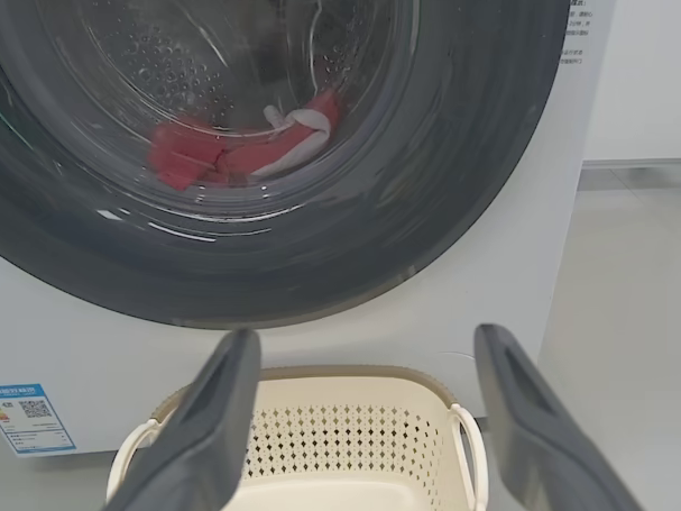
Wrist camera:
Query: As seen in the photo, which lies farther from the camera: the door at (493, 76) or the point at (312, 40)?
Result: I think the point at (312, 40).
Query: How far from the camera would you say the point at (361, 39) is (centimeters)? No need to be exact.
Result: 38 centimeters.
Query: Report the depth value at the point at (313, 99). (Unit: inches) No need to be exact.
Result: It's roughly 17 inches from the lens.
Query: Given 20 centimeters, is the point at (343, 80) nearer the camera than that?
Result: No.
